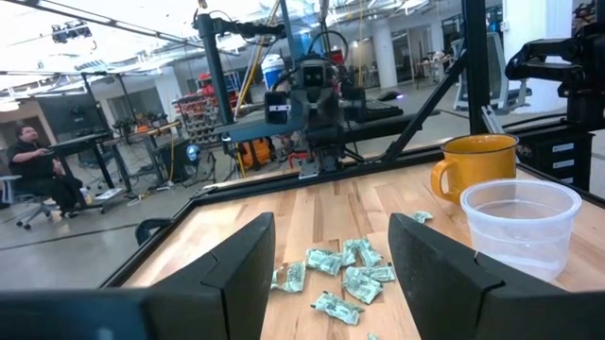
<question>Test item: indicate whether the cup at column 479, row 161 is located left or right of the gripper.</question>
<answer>Right, judging by the image.</answer>
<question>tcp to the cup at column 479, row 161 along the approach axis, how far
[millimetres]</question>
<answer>263 millimetres or so.</answer>
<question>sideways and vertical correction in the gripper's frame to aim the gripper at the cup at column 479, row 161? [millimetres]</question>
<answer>It's 205 millimetres to the right and 59 millimetres down in the gripper's frame.</answer>
